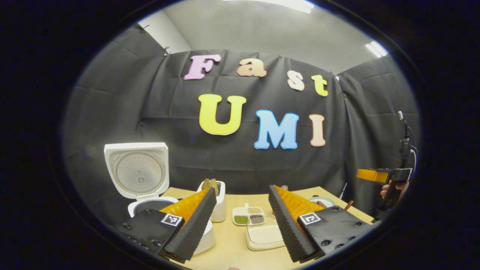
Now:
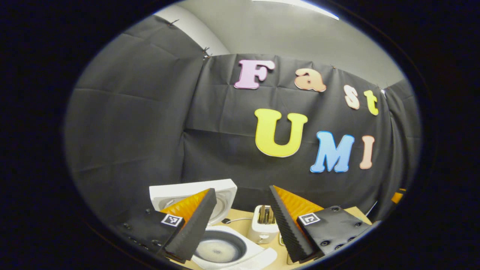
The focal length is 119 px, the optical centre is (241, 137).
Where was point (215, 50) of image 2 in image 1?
[176, 49]
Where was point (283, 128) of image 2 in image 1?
[223, 109]
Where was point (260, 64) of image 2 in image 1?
[208, 58]
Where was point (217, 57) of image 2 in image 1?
[174, 55]
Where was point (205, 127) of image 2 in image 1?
[158, 115]
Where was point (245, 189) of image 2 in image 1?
[195, 170]
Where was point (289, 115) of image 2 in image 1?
[229, 98]
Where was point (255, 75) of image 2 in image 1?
[203, 68]
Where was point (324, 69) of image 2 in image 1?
[269, 58]
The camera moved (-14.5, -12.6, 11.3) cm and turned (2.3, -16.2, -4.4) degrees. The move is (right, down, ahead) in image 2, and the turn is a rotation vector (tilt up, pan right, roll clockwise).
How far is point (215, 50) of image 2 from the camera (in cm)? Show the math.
In image 1: (176, 49)
Lens distortion: too large to triangulate
Estimated depth: about 148.6 cm
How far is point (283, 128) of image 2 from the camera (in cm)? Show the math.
In image 1: (223, 109)
Lens distortion: too large to triangulate
Estimated depth: about 75.0 cm
